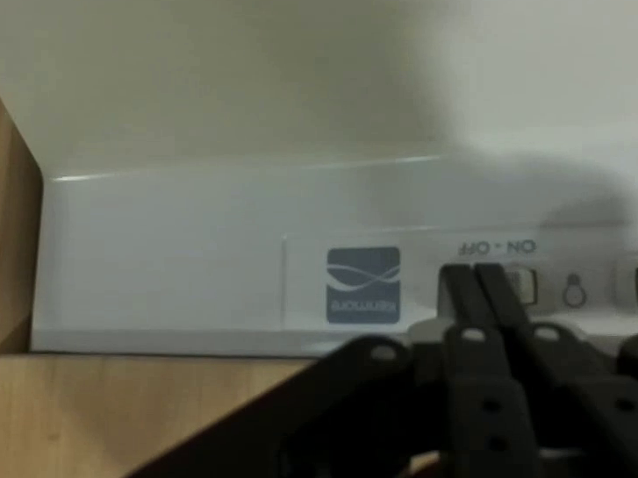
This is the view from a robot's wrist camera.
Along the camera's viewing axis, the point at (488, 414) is 9.4 cm out.
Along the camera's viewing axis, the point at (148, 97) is 19.9 cm out.
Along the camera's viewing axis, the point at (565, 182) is 18.3 cm out.
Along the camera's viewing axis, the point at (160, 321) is 22.3 cm out.
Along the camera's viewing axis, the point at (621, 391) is 9.8 cm out.
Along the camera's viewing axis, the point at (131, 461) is 20.7 cm out.
